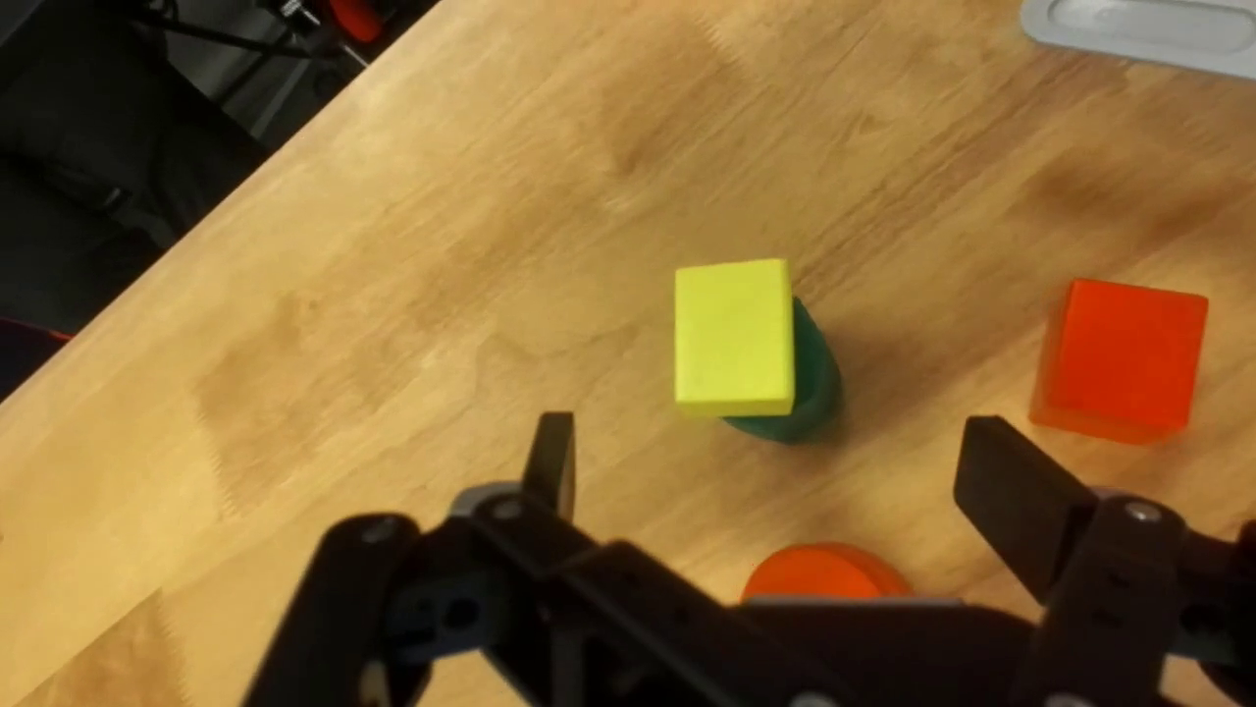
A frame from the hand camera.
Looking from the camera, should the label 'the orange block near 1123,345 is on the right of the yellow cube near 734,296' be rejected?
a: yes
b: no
b
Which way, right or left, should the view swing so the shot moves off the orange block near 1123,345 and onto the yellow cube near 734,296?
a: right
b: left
b
